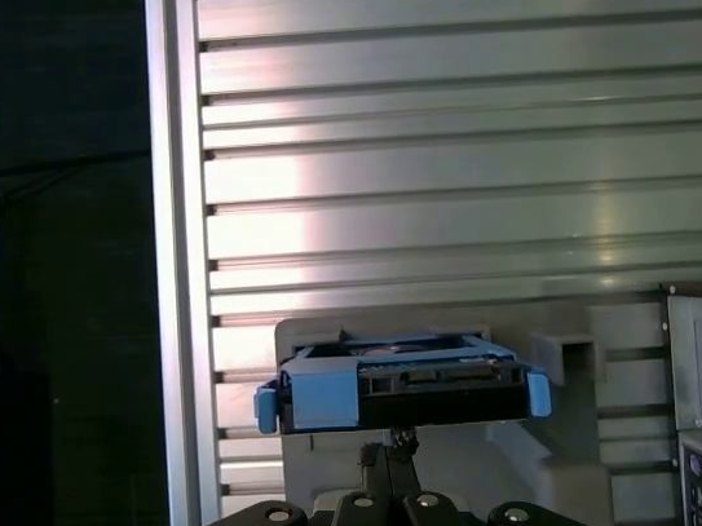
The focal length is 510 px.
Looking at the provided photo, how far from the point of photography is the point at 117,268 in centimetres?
118.1

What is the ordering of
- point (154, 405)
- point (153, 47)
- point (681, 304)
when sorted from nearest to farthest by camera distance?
1. point (681, 304)
2. point (153, 47)
3. point (154, 405)

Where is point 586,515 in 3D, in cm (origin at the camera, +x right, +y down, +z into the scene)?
(9.8, 10.5, 21.0)

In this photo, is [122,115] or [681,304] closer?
[681,304]

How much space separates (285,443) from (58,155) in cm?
114.7

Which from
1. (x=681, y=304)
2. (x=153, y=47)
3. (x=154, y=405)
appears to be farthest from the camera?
(x=154, y=405)

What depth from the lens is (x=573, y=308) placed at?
0.35m

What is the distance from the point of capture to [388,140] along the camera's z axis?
36.4cm

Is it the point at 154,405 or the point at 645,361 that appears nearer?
the point at 645,361

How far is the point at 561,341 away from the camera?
1.019ft

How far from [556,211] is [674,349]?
122 millimetres

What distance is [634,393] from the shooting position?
352 millimetres

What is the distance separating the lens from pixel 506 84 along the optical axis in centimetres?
36.2

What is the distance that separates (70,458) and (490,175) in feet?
3.96

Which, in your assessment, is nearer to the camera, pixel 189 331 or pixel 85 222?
pixel 189 331

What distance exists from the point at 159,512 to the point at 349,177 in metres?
1.10

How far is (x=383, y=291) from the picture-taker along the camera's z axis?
0.36m

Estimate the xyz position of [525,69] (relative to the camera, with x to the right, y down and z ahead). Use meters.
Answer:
(0.124, -0.138, 0.362)

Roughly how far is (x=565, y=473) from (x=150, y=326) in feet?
3.63

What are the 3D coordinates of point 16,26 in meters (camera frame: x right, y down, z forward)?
(-0.821, -0.580, 1.250)

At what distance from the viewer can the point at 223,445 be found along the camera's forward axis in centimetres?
35.9

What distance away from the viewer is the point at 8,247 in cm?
119.6

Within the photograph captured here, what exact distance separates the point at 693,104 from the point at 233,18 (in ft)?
1.10
